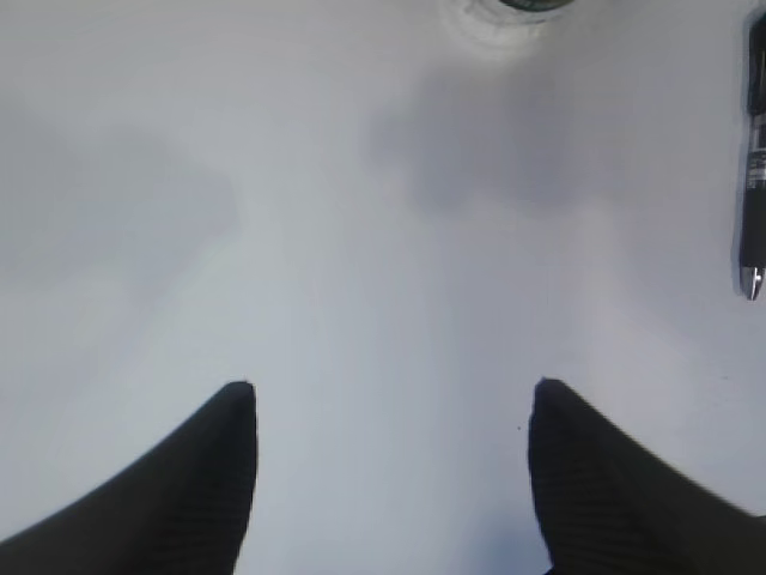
### Q: lateral offset of the pen from the end effector's fingertips. Roughly is fine. Reply in plain English.
The side-to-side move that centers the gripper on the pen is 17 cm to the right.

### What forward advance puts the fingertips level with the pen? Roughly is fine. Reply in plain English.
For the fingertips to be even with the pen, the arm must advance 17 cm.

